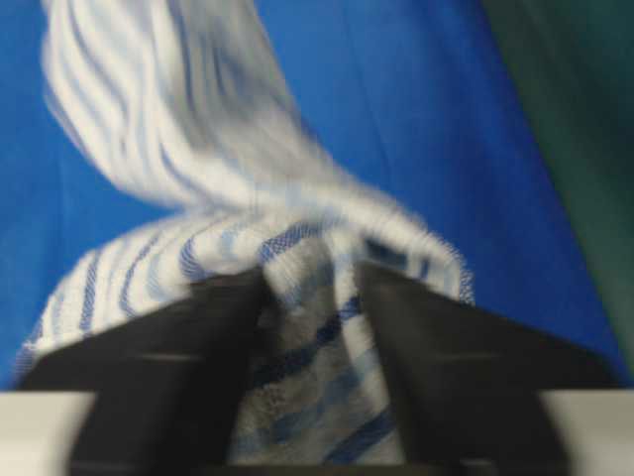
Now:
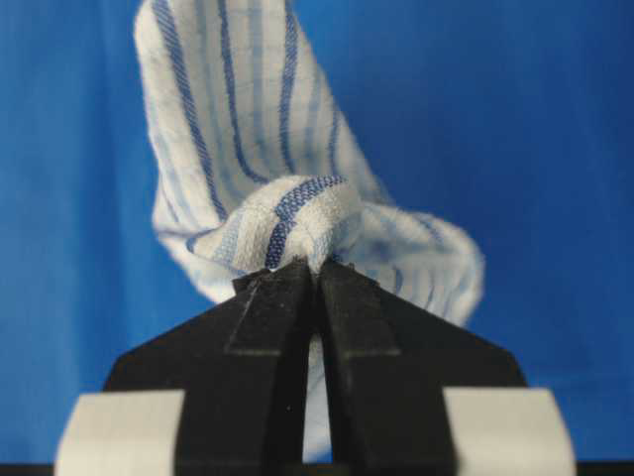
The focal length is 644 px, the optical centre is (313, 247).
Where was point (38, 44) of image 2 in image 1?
[14, 200]
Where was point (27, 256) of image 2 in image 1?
out of view
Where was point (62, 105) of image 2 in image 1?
[29, 246]
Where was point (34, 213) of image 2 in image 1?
out of view
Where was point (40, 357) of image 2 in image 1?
out of view
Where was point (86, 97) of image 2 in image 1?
[49, 241]
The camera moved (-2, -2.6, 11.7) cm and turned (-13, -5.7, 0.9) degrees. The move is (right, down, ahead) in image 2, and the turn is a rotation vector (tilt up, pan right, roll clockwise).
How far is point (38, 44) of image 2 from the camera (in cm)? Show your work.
Same point in image 1: (14, 200)
Lens distortion: small
Without the rotation = (14, 200) rotated by (13, 5.7, -0.9) degrees = (76, 57)
Parallax in x = 76 - 38 = 38 px
Pixels from centre = 76 - 313 = -237 px
Depth = (focal length * move right - pixels from centre * move ahead) / parallax = (644 * (-2) - (-237) * 11.7) / 38 = (-1288 - (-2772.9)) / 38 = 1484.9 / 38 = 39.1 cm
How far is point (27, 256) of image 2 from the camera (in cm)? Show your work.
Same point in image 1: out of view, so can't triangulate
Depth by eye ≈ 36.7 cm
